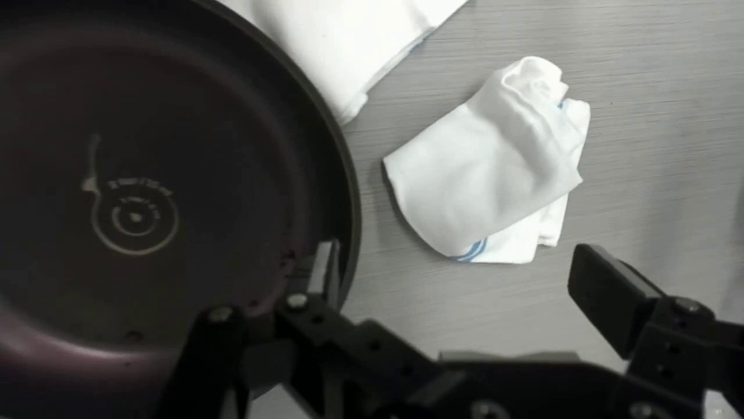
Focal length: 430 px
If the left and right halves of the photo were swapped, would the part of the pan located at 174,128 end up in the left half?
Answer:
no
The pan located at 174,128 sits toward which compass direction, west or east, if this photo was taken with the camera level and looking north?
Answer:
west
